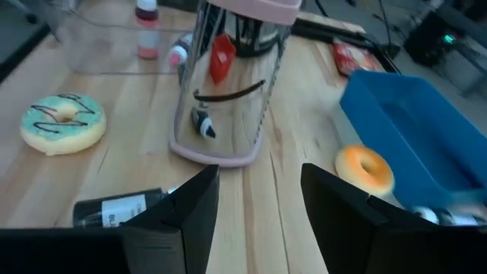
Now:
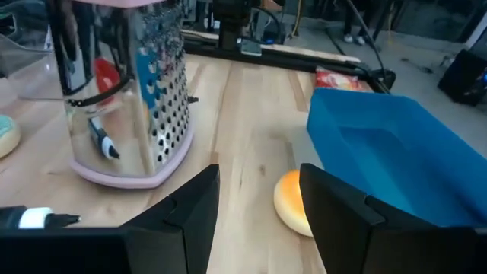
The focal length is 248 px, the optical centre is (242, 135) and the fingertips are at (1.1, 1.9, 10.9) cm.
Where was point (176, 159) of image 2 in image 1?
[259, 139]
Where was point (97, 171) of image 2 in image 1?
[195, 151]
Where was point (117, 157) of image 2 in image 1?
[213, 137]
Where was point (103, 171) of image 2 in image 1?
[201, 151]
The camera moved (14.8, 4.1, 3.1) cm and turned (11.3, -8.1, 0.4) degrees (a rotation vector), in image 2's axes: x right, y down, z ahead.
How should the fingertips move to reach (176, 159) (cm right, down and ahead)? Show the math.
In image 1: (259, 139)
Lens distortion: small
Without the rotation = (259, 139) rotated by (-11.3, 8.1, -0.4) degrees = (296, 189)
Parallax in x = 296 - 176 = 120 px
Pixels from centre = 296 - 242 = 54 px
Depth = (focal length × move right - pixels from centre × move ahead) / parallax = (248 × 14.8 - 54 × 3.1) / 120 = (3670.4 - 167.4) / 120 = 3503 / 120 = 29.2 cm
Right of the camera = (x - centre x) × depth / focal length = (176 - 242) × 29.2 / 248 = -7.8 cm
Down from the camera = (y - centre y) × depth / focal length = (159 - 135) × 29.2 / 248 = 2.8 cm
From the fingertips = (right, down, depth) - fingertips = (-7.8, 2.8, 29.2) - (1.1, 1.9, 10.9) = (-8.9, 0.9, 18.3) cm
Would closing now pinch that exact spot? no
